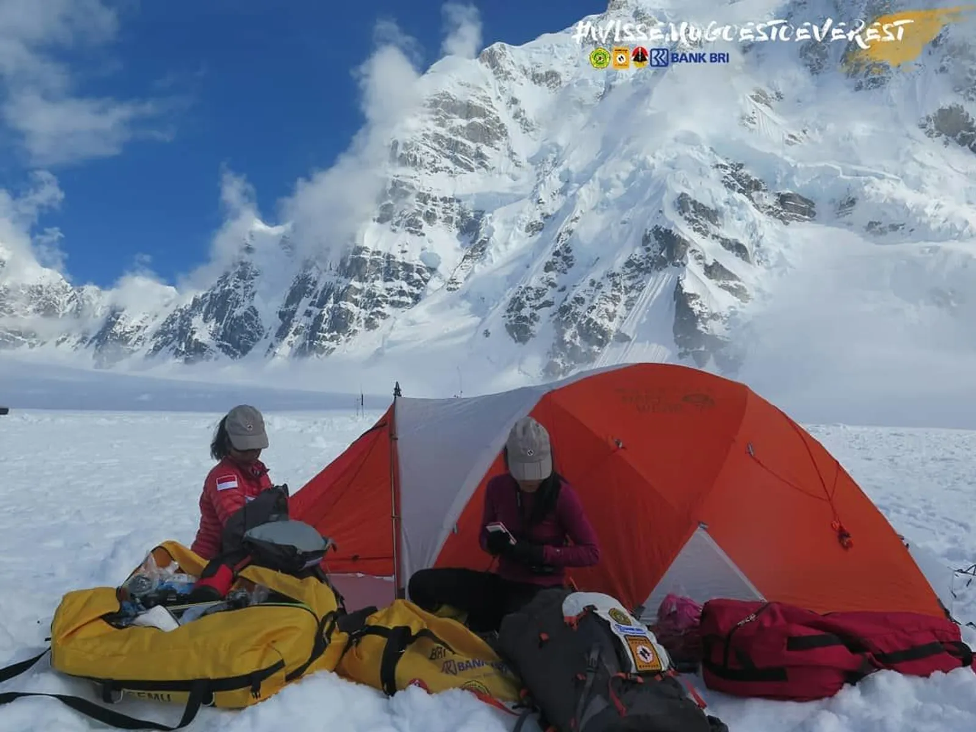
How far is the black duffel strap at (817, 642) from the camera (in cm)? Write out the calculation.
Edge pixels: (786, 645), (842, 641)
Real span: about 27.9 cm
Apparent span = sqrt((842 - 786)^2 + (645 - 641)^2) = 56 px
Focal length: about 680 px
Distance = focal length * real span / apparent span = 680 * 27.9 / 56 = 338.8 cm
